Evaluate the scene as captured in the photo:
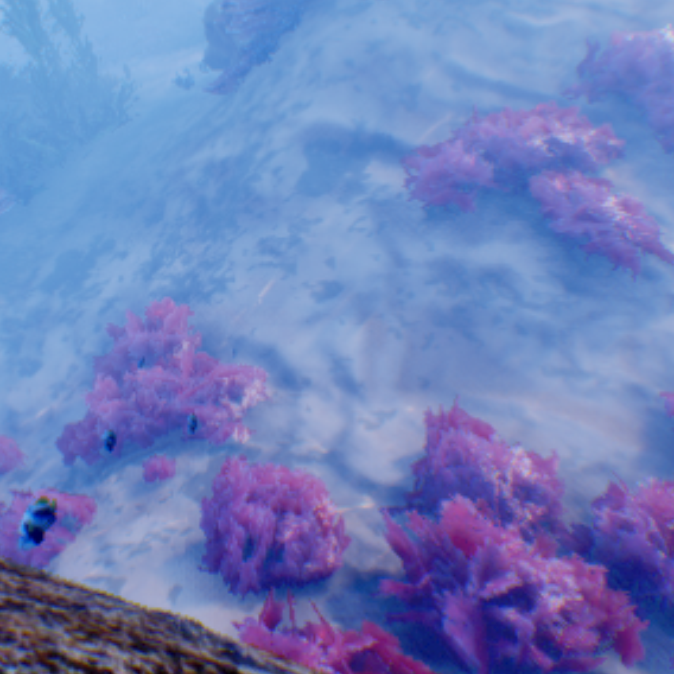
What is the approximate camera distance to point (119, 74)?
22.0 metres

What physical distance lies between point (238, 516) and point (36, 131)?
14.9 m

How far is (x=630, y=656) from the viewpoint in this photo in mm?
5859

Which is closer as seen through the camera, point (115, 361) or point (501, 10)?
point (115, 361)

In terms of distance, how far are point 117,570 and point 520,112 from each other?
759 cm

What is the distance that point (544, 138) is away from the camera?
1008 cm

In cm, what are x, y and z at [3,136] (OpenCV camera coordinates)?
(-795, -479, 1650)

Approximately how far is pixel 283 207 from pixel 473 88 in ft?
10.9

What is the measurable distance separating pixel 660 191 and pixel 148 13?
18.7 meters

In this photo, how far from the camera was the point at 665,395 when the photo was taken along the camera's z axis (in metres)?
7.87

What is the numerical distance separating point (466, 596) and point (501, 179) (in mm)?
5849

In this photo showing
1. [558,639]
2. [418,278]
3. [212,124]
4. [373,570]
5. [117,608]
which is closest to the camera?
[117,608]

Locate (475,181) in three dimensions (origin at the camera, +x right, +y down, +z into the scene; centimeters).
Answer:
(160, -196, 964)

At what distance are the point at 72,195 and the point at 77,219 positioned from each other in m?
0.95

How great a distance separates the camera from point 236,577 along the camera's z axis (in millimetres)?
5825

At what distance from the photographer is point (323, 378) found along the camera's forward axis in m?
9.04

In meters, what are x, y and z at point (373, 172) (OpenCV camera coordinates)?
(0.45, -2.39, 10.87)

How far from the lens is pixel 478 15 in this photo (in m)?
12.0

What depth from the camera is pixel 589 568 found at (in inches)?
238

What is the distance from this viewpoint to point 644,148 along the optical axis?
34.7ft

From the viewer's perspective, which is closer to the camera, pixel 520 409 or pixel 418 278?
pixel 520 409

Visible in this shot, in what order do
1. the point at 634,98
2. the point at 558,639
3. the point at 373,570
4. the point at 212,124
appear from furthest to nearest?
1. the point at 212,124
2. the point at 634,98
3. the point at 373,570
4. the point at 558,639

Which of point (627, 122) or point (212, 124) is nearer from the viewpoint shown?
point (627, 122)
